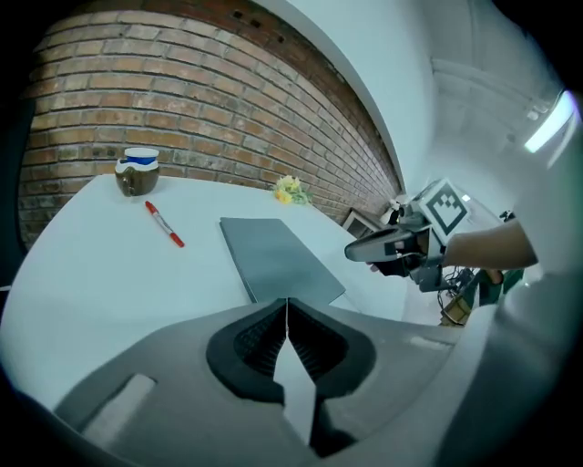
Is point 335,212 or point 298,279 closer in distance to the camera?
point 298,279

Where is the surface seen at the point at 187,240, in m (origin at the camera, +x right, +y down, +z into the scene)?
(-0.152, 0.014, 0.181)

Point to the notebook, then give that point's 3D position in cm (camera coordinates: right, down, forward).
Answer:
[276, 259], at (-1.8, 4.5, 21.5)

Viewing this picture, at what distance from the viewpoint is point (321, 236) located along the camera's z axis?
0.38 meters

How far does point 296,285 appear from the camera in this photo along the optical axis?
0.18 m

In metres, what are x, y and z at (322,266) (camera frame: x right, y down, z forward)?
(0.065, 0.066, 0.246)

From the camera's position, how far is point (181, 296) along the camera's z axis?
11.6 centimetres

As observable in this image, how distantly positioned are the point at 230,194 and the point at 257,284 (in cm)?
30.8

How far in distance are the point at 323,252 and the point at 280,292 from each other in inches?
7.13

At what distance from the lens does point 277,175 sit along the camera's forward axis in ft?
2.20

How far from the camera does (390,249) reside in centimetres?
17.0

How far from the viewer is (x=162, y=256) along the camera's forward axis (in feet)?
0.46

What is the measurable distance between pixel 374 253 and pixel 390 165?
181.3 cm

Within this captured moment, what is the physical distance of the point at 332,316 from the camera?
7.3 centimetres

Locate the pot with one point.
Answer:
[138,170]

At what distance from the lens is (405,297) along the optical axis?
0.29 metres

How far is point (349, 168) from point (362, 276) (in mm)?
942

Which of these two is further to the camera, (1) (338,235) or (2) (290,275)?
(1) (338,235)

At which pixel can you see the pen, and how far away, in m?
(165, 224), 0.179 m
